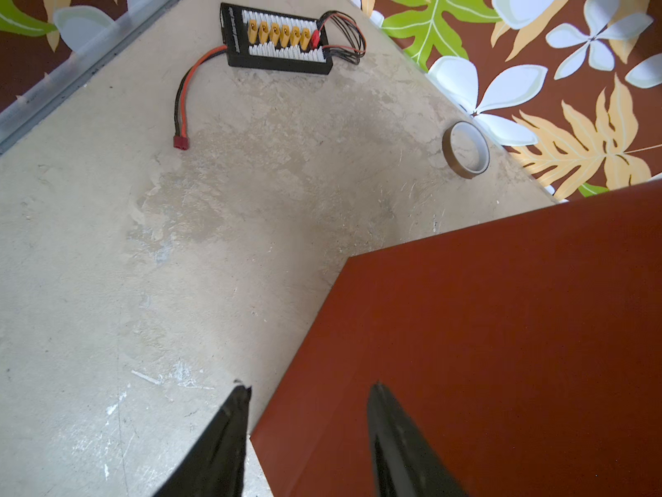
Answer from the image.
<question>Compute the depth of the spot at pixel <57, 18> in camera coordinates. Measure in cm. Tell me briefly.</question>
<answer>Around 25.8 centimetres.</answer>
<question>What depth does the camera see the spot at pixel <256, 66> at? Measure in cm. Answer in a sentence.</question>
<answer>It's 34.1 centimetres away.</answer>
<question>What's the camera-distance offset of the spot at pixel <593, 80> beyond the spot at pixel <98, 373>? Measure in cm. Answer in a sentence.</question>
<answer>I'd say 19.0 centimetres.</answer>
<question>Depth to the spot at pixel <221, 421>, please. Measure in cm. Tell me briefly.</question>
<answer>Somewhere near 7.6 centimetres.</answer>
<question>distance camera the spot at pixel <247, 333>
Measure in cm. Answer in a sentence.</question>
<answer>The camera is 28.6 centimetres from the spot at pixel <247, 333>.</answer>
